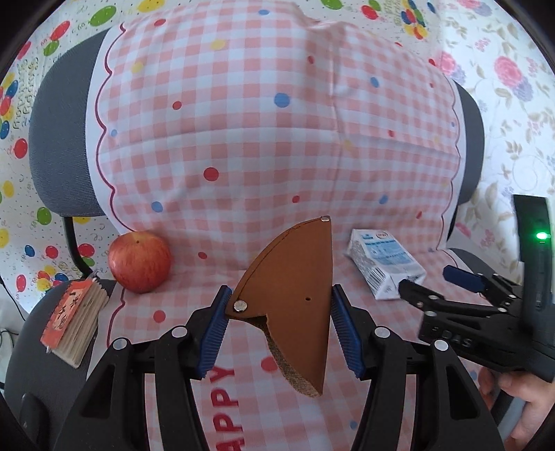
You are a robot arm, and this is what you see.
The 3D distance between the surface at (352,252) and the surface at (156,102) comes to 30 centimetres.
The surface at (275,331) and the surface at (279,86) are 20 centimetres apart.
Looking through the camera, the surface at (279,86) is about 16 centimetres away.
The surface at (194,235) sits 24 centimetres from the camera.
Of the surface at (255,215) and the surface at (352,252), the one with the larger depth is the surface at (352,252).
